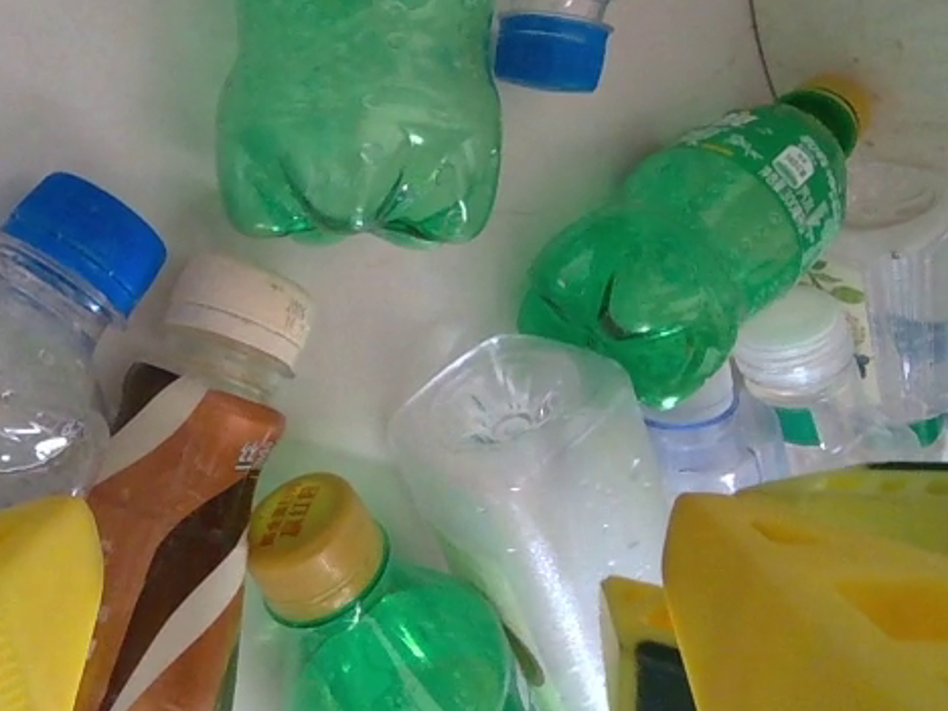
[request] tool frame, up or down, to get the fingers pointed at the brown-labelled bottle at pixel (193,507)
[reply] down
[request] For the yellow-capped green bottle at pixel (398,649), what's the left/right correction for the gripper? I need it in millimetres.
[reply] right by 5
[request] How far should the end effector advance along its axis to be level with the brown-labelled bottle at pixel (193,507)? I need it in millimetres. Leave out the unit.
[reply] 49
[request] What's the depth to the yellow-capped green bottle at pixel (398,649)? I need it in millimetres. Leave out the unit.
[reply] 182
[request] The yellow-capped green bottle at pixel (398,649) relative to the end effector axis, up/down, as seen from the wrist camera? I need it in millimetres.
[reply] down by 91
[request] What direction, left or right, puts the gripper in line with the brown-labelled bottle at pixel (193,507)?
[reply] left
